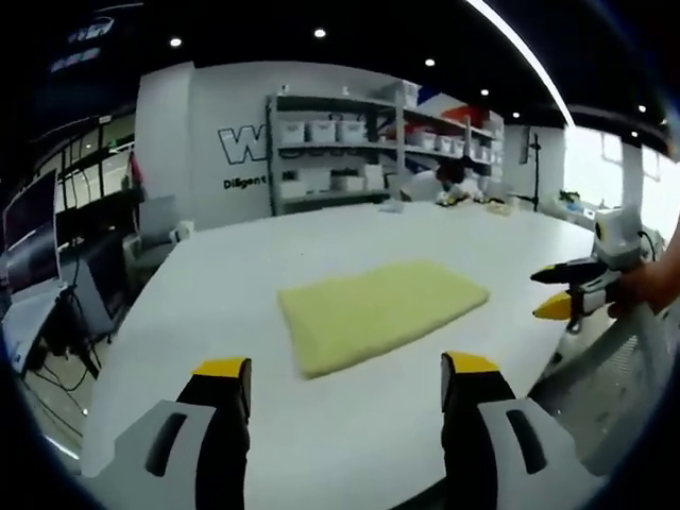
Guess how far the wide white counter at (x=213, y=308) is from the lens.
roughly 377 millimetres
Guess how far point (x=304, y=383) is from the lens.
roughly 239 millimetres
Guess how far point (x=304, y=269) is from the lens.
roughly 537 millimetres
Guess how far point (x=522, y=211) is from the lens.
roughly 1301 millimetres
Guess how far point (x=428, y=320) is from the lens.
roughly 338 millimetres
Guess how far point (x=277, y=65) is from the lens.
roughly 2061 millimetres
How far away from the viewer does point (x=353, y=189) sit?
roughly 2562 millimetres
